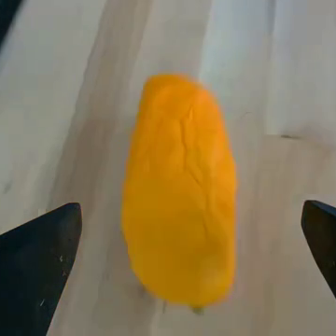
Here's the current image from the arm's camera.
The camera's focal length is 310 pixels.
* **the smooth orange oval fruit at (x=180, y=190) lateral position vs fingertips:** 0.007 meters left
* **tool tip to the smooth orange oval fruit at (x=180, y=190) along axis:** 0.017 meters
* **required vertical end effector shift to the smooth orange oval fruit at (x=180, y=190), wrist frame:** 0.002 meters up
